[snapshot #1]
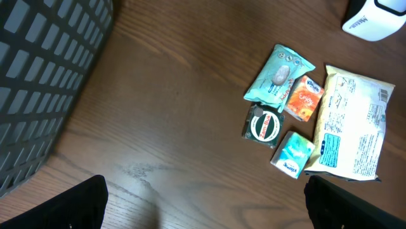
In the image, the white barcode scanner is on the right.
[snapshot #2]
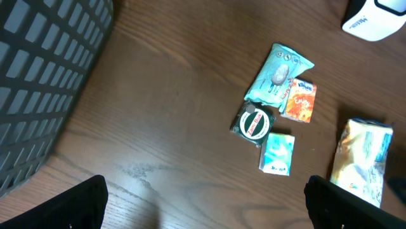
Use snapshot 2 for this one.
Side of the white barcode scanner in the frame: right.
